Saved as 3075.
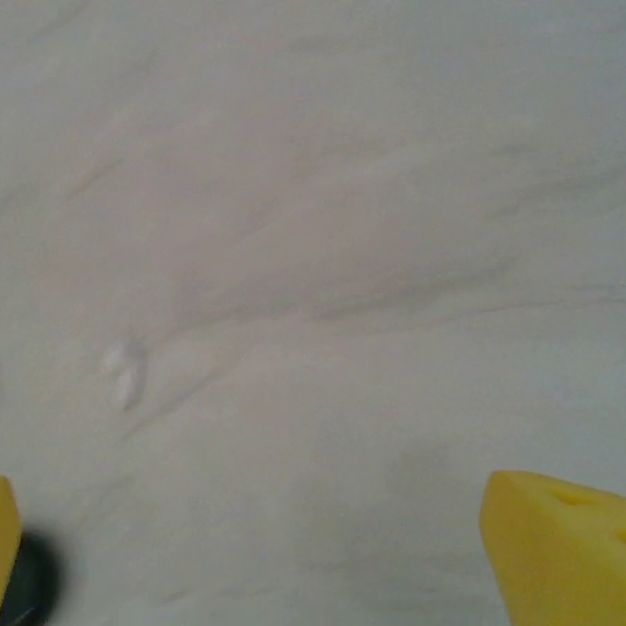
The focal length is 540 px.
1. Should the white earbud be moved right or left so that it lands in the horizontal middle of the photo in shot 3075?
Right
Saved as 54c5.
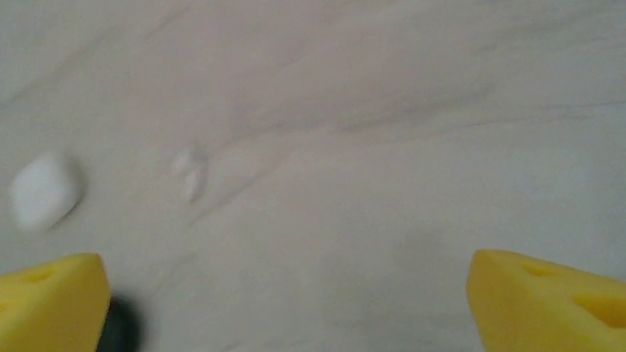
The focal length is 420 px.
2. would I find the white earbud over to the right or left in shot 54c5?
Left
